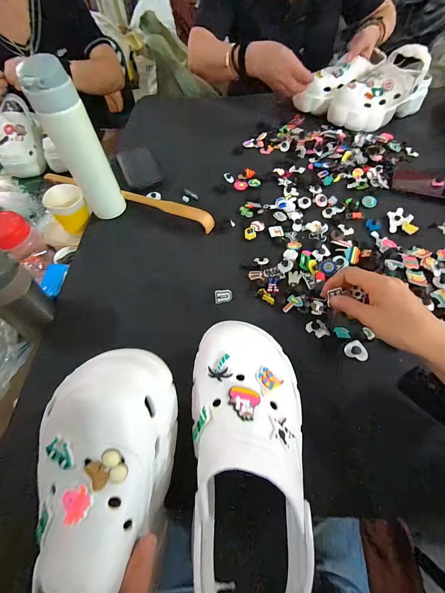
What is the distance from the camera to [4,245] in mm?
440

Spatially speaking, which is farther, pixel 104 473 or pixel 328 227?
pixel 328 227

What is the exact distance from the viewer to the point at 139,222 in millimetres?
485

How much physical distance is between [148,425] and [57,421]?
0.070 m

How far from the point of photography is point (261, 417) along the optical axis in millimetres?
226

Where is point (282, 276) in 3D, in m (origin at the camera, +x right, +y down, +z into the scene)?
(0.096, -0.032, 0.413)

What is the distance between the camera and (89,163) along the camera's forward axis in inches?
16.57

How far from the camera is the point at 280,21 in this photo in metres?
0.714

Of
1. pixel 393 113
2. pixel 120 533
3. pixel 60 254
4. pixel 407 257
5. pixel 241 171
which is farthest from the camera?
pixel 393 113

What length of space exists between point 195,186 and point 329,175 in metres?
0.283

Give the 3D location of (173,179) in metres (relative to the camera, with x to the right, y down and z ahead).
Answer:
(-0.106, -0.252, 0.560)

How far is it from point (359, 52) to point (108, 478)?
0.936 meters

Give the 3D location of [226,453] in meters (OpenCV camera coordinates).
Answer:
(0.003, 0.125, 0.206)

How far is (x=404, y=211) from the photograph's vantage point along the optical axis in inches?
19.21

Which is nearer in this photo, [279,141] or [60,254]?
[60,254]

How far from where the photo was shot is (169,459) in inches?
9.46

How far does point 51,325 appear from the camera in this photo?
39.6 centimetres

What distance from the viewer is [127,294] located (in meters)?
0.434

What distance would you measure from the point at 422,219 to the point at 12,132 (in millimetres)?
1001

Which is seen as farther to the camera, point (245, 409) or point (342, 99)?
point (342, 99)

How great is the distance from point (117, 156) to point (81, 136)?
22.5cm

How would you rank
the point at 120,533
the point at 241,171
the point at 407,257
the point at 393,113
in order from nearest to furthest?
the point at 120,533 → the point at 407,257 → the point at 241,171 → the point at 393,113

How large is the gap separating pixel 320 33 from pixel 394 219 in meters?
0.696
